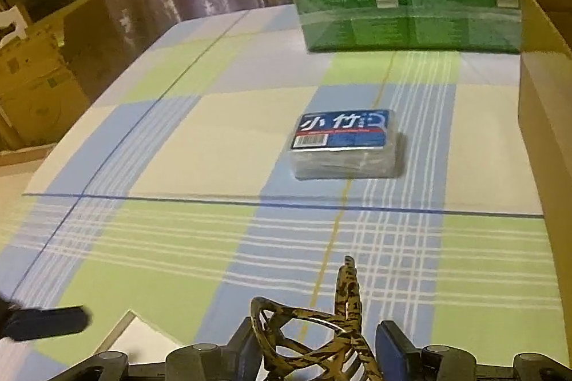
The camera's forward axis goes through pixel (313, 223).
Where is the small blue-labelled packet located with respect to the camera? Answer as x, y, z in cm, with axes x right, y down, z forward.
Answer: (1.1, -6.2, 32.0)
